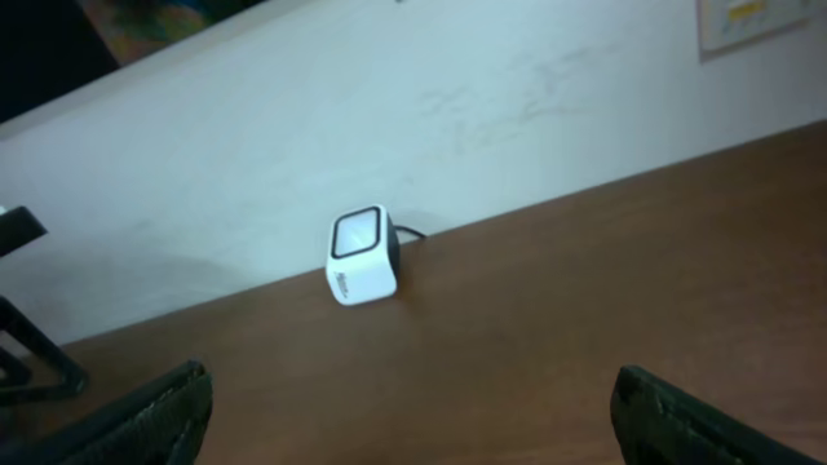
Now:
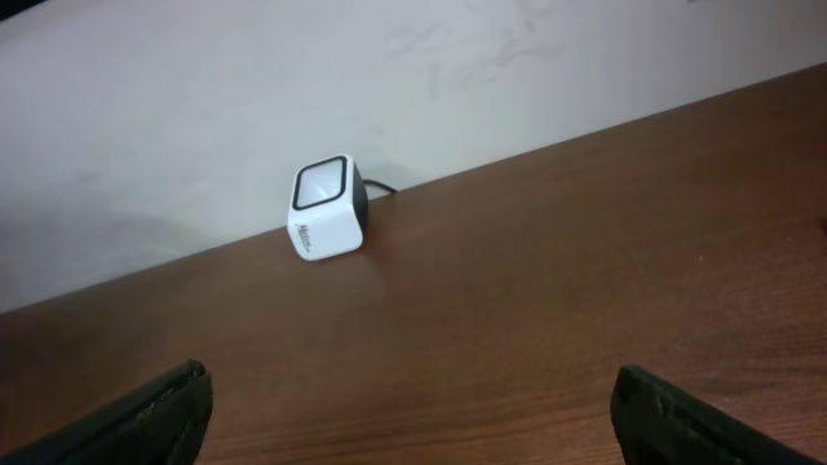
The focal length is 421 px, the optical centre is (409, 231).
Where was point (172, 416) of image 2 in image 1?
on the gripper
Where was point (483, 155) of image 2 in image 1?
[508, 203]
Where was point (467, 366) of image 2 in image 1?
[500, 417]
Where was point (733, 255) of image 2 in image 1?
[748, 315]
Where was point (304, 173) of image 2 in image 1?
[341, 222]
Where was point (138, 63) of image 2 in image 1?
[193, 124]
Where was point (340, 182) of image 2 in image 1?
[375, 233]
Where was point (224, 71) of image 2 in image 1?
[268, 130]
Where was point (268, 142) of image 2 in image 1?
[306, 192]
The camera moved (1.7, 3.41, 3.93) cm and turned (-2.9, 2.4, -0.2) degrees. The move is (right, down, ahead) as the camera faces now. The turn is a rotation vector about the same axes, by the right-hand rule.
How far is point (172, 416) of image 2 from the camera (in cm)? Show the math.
Match in image 1: it moves with the camera, so can't triangulate
Estimated depth ≈ 8.0 cm
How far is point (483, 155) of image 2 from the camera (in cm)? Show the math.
Match in image 1: (508, 203)
Lens distortion: small
With the camera's turn undone = (508, 203) rotated by (2.9, -2.4, 0.2) degrees = (490, 182)
Parallax in y = 182 − 155 = 27 px
Pixels from centre = 182 − 231 = -49 px
Depth = (focal length × move down − pixels from centre × move ahead) / parallax = (421 × 3.41 − (-49) × 3.93) / 27 = (1435.61 − (-192.57)) / 27 = 1628.18 / 27 = 60.3 cm
